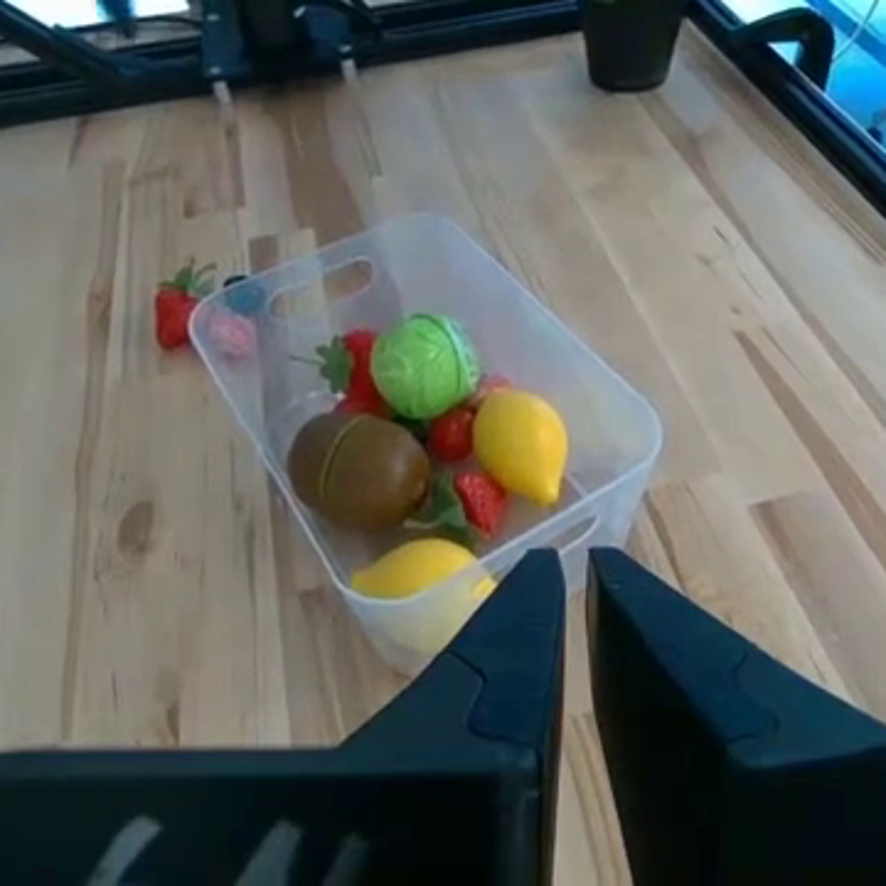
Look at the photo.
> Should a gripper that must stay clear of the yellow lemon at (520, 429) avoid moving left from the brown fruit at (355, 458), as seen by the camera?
no
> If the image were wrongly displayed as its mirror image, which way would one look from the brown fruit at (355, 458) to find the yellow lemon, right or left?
left
